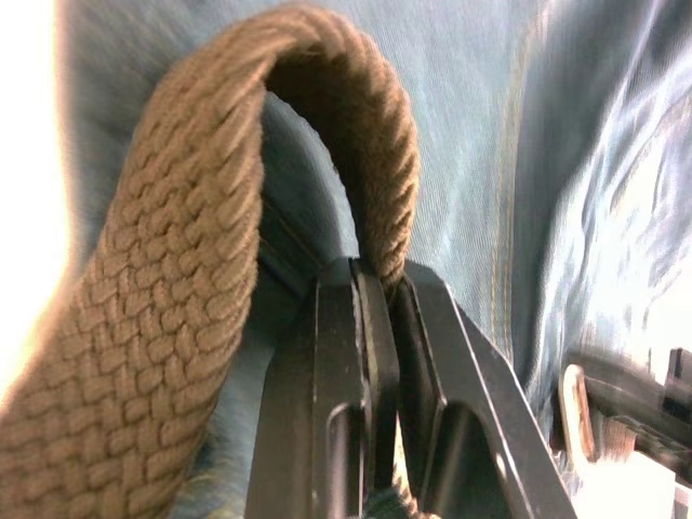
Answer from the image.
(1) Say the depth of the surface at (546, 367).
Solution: About 20.1 centimeters
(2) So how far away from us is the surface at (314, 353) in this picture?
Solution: About 6.1 centimeters
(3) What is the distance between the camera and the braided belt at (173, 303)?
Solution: About 6.1 centimeters
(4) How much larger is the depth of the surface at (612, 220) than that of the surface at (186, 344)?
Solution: About 16.3 centimeters
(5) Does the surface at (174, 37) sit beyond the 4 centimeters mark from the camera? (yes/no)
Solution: Yes
